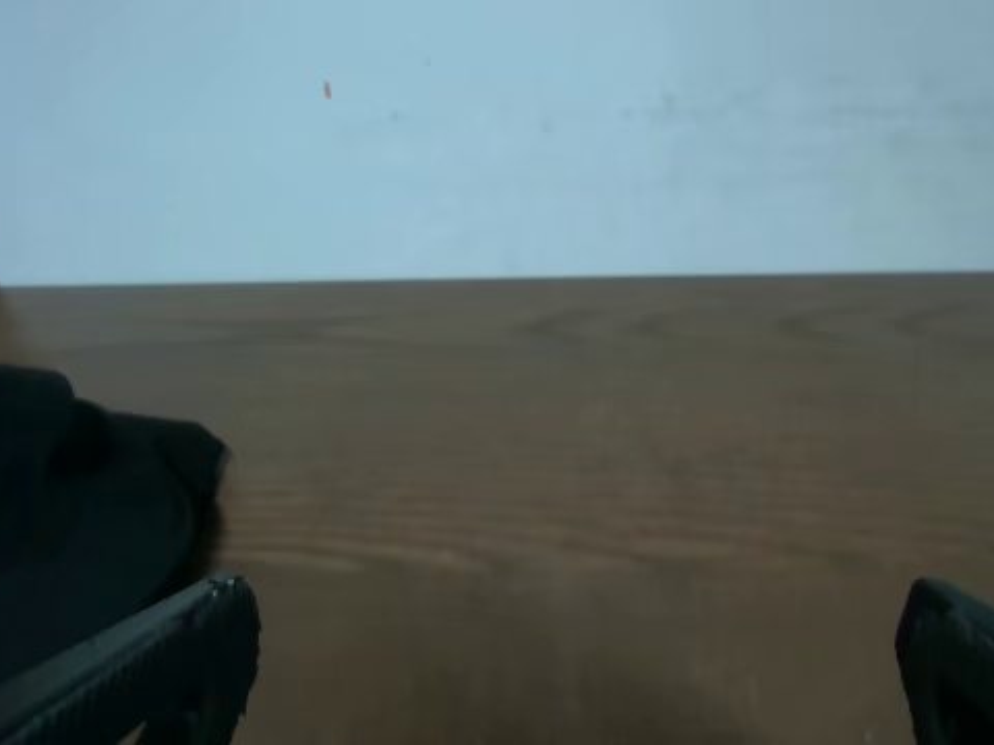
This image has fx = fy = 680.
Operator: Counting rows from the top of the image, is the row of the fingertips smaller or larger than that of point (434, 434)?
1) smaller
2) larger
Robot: 2
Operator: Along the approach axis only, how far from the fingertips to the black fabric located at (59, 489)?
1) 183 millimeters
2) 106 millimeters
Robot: 1
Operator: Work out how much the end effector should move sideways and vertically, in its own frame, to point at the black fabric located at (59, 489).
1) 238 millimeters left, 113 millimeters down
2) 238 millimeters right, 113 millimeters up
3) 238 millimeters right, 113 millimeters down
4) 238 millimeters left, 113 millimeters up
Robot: 1
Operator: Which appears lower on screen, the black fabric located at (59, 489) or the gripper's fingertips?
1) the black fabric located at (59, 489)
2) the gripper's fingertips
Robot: 2
